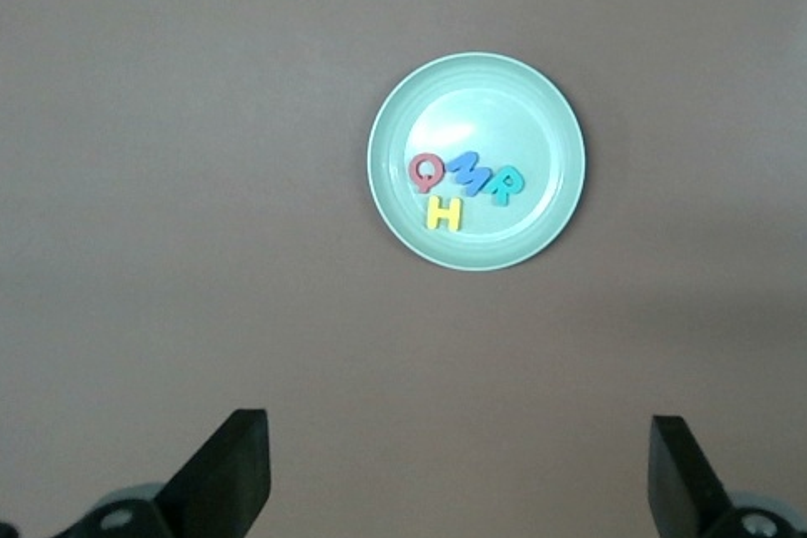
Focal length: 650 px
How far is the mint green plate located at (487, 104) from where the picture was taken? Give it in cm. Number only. 60.7
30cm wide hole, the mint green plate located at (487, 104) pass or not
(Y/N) Y
